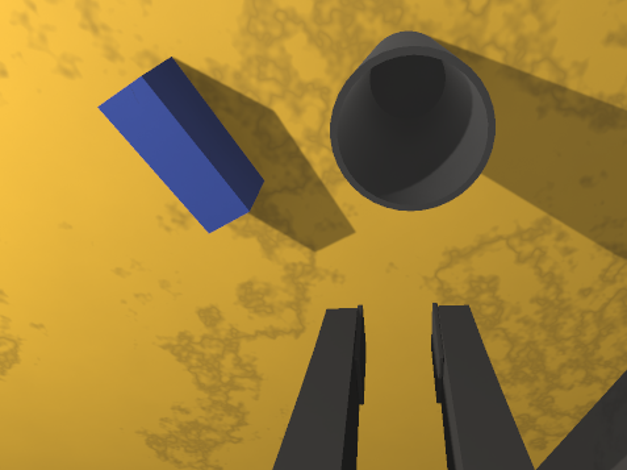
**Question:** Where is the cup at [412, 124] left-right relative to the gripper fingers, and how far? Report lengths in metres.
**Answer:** Right: 0.011 m

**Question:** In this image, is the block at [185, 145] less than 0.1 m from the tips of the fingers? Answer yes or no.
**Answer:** No

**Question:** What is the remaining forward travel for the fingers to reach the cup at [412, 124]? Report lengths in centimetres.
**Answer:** 19.5 cm

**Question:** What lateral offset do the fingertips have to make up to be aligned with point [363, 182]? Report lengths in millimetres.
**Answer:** Left: 13 mm

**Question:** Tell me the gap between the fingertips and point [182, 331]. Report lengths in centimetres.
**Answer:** 32.2 cm

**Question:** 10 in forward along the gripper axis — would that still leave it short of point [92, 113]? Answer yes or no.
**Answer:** No

